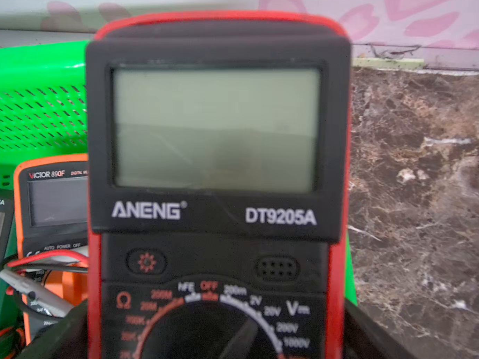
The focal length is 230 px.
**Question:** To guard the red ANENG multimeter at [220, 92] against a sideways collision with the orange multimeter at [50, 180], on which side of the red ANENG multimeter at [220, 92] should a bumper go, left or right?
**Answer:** left

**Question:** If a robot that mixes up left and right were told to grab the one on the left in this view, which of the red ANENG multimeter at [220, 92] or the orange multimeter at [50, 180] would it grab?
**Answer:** the red ANENG multimeter

